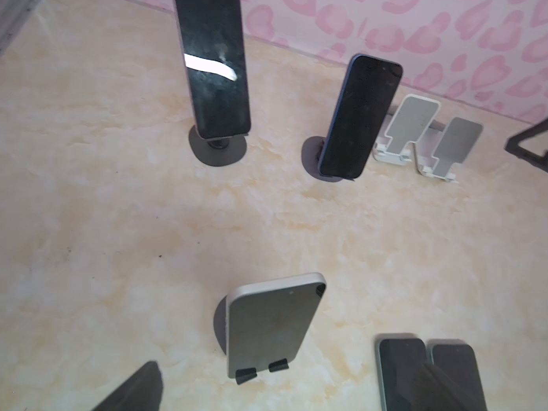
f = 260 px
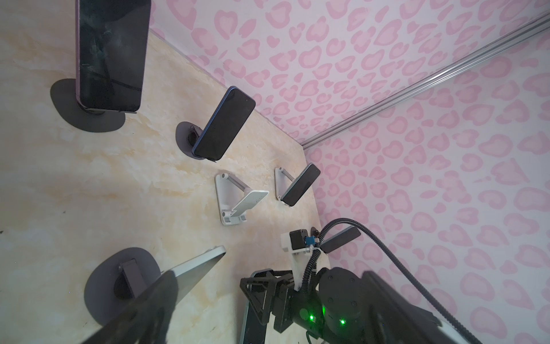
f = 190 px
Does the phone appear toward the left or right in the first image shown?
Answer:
Right
